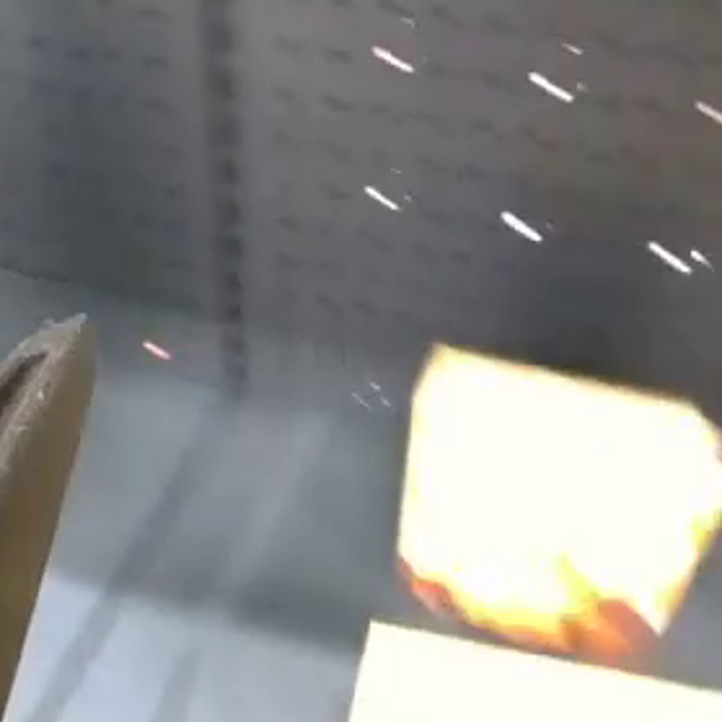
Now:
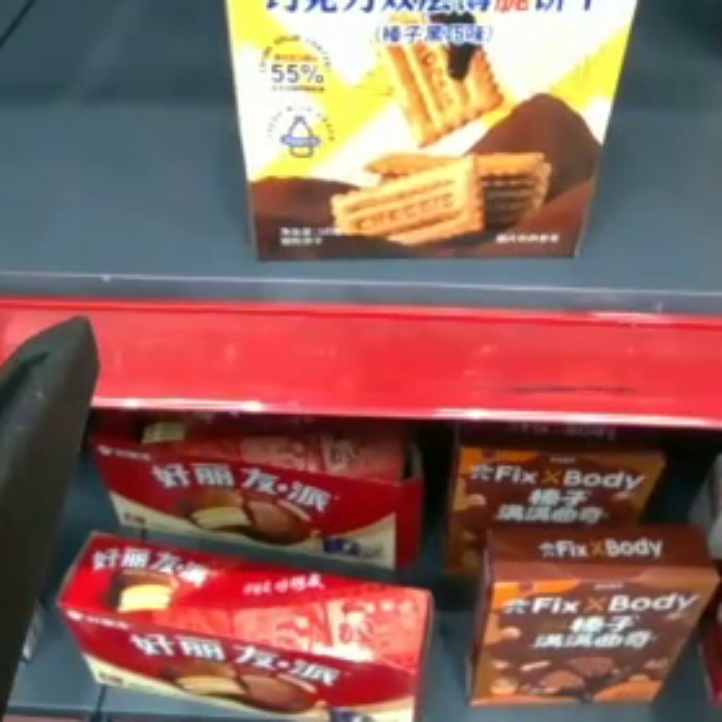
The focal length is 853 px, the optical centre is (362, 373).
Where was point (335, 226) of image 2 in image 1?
out of view
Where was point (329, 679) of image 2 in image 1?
out of view
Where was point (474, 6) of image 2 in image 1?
out of view
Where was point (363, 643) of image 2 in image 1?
out of view
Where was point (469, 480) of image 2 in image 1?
out of view
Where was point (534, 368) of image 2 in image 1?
out of view
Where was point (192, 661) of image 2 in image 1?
out of view
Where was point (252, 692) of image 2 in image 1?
out of view
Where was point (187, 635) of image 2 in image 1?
out of view
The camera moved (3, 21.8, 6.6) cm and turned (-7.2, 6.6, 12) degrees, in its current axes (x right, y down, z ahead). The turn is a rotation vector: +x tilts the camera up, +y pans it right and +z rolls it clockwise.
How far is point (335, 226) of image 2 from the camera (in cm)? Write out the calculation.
In image 1: out of view, so can't triangulate
Depth ≈ 29.8 cm
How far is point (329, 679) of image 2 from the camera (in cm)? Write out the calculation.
In image 1: out of view, so can't triangulate
Depth ≈ 54.8 cm
